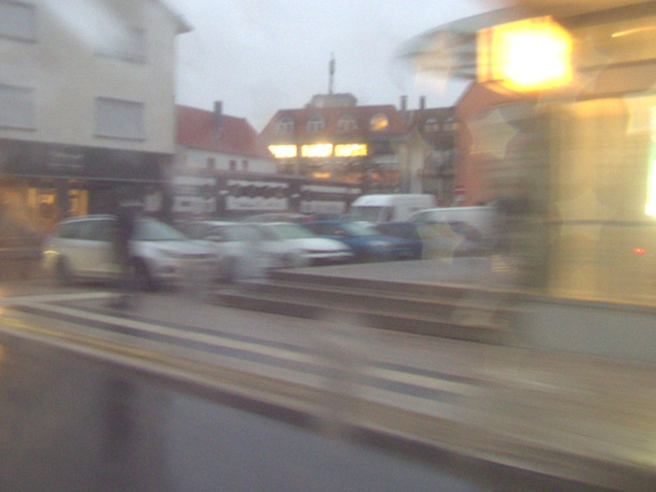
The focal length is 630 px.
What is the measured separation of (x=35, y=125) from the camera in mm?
22502

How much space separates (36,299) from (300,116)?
70.8m

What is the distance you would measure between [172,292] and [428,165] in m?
68.1

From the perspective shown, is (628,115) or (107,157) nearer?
(628,115)

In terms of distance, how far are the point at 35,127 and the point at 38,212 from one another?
12.6 feet

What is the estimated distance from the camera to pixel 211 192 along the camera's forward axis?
3593 centimetres

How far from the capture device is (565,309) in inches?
285

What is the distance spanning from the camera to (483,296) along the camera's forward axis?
8.27 m

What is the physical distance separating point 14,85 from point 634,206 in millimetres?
21716

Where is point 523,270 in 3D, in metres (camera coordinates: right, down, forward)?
(2.22, 0.27, 7.75)

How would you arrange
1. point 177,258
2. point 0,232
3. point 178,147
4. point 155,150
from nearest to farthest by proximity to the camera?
point 177,258, point 0,232, point 155,150, point 178,147

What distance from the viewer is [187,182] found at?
34268 millimetres

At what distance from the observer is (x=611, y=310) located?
7.00 metres

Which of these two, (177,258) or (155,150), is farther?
(155,150)

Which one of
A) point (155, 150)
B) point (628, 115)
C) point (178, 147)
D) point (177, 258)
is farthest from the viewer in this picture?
point (178, 147)

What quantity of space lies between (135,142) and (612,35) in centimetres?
2208

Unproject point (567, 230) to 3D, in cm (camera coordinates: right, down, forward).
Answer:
(254, -18, 727)

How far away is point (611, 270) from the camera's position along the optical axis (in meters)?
7.00

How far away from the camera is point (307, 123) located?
7709 cm

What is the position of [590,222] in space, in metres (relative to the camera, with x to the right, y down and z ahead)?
(2.73, -0.26, 7.11)

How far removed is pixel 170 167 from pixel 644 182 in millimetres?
23022

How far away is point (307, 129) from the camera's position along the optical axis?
77.1 meters

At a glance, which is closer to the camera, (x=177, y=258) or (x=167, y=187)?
(x=177, y=258)
